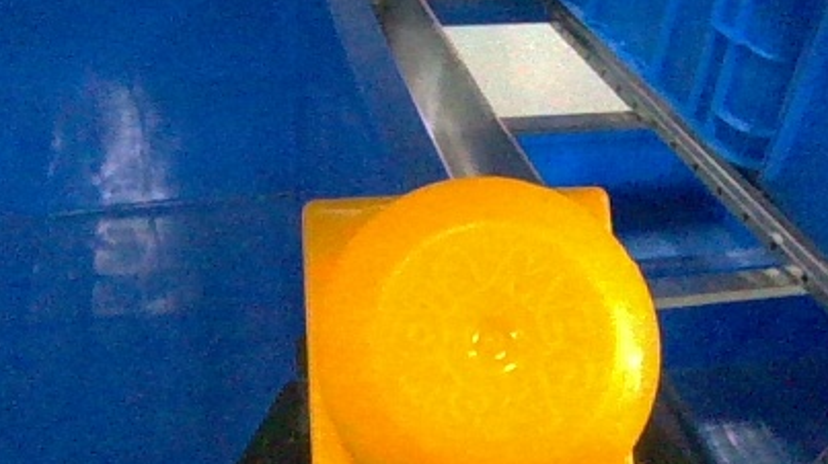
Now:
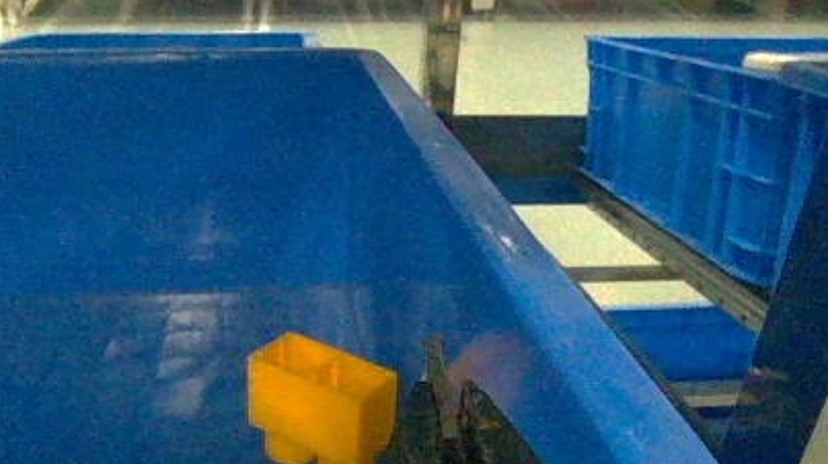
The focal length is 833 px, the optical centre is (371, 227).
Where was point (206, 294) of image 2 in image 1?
[138, 209]
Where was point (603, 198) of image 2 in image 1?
[571, 24]
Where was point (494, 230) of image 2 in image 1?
hidden
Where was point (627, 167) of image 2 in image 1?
out of view
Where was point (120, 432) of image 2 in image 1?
[53, 423]
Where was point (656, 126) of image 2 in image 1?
out of view
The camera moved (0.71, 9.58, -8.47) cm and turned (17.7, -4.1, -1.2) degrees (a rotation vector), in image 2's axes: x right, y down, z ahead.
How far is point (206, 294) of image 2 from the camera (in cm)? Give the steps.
Match in image 1: (138, 209)
Lens distortion: small
With the camera's turn undone = (138, 209) rotated by (-17.7, 4.1, 1.2) degrees = (191, 467)
Shift in y = 467 - 294 = 173 px
Pixels from centre = 467 - 227 = 240 px
Depth = (focal length · move down - pixels from centre · move ahead) / shift = (833 · 9.58 - 240 · (-8.47)) / 173 = (7980.14 - (-2032.8)) / 173 = 10012.94 / 173 = 57.9 cm
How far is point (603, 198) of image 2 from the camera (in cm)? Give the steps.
Match in image 1: (571, 24)
Lens distortion: small
With the camera's turn undone = (571, 24) rotated by (-17.7, 4.1, 1.2) degrees = (631, 289)
Shift in y = 289 - 198 = 91 px
Pixels from centre = 289 - 227 = 62 px
Depth = (focal length · move down - pixels from centre · move ahead) / shift = (833 · 9.58 - 62 · (-8.47)) / 91 = (7980.14 - (-525.14)) / 91 = 8505.28 / 91 = 93.5 cm
